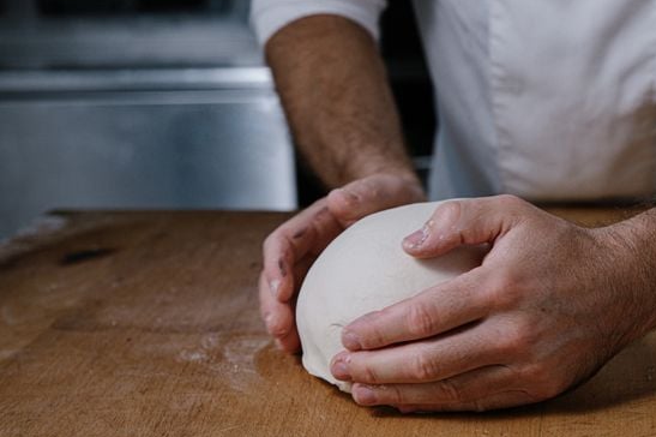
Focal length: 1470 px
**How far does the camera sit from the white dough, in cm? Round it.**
around 86 cm

